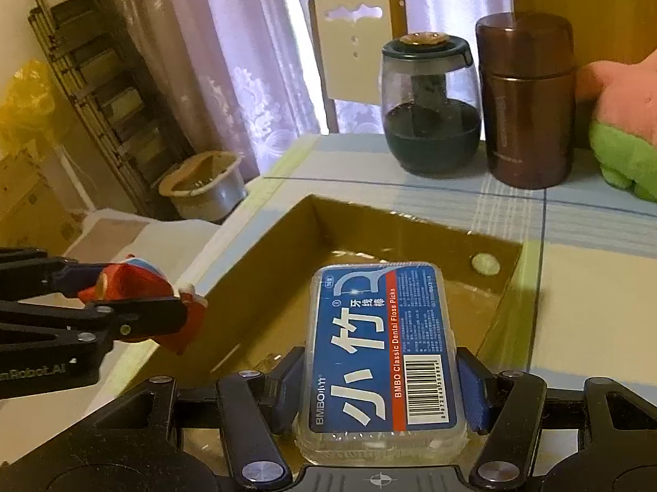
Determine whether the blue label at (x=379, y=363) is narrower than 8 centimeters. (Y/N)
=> Y
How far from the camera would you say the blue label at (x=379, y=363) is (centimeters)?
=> 12.1 centimeters
